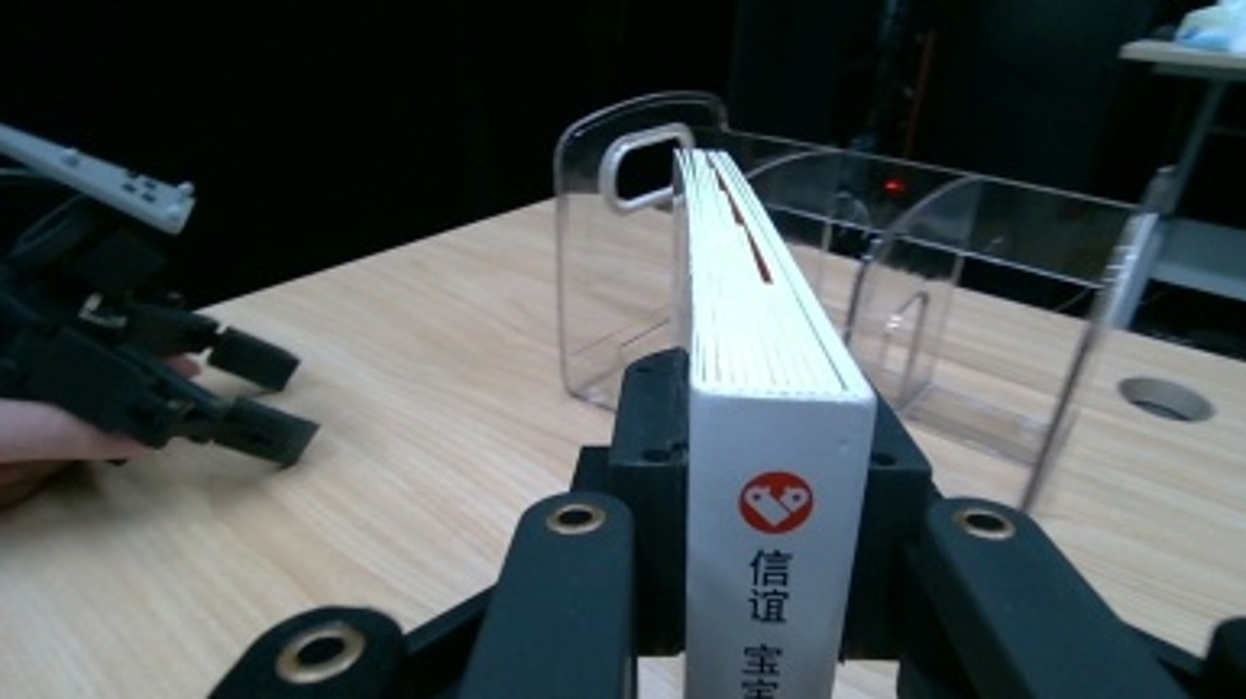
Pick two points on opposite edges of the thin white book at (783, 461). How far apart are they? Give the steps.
Real span ≈ 1.8 cm
Endpoints: (690, 463), (864, 461)
Apparent span = √((864 − 690)² + (463 − 461)²) = 174 px
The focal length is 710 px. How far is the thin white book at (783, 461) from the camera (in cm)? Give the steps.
Distance from the camera = focal length × real span / apparent span = 710 × 1.8 / 174 = 7.3 cm
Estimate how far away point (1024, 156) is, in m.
1.665
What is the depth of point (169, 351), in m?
0.339
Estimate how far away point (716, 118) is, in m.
0.419
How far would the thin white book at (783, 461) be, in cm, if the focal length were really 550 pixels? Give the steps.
Distance from the camera = focal length × real span / apparent span = 550 × 1.8 / 174 = 5.7 cm
